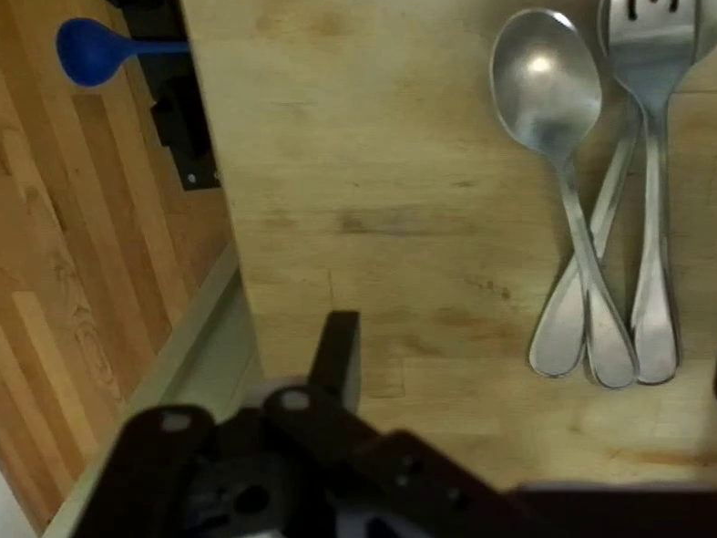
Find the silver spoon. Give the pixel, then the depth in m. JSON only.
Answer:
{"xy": [547, 83], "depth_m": 0.212}

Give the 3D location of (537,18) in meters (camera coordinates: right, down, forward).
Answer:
(0.054, -0.076, 0.199)

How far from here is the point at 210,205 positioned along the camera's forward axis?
4.299 feet

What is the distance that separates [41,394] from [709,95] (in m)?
1.732

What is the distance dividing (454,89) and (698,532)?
0.575 feet

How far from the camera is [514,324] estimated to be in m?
0.279

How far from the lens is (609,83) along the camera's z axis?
22.1cm

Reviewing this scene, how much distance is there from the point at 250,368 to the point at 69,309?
0.764m

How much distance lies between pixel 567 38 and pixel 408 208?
8.6 cm

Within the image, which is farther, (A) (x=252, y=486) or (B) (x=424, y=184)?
(B) (x=424, y=184)

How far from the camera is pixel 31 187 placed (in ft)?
4.427

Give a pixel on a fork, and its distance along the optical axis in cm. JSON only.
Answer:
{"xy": [654, 69], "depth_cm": 20.8}

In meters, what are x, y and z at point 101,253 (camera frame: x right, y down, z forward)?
(-0.520, -0.033, 1.408)

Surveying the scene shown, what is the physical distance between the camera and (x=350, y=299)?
0.285 m

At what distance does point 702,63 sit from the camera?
213 millimetres

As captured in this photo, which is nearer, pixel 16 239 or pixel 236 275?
pixel 236 275

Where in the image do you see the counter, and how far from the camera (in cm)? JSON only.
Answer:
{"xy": [378, 142], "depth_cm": 24.5}

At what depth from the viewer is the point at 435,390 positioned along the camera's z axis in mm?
304

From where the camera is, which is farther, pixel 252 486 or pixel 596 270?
pixel 596 270

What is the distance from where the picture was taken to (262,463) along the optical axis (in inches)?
4.49
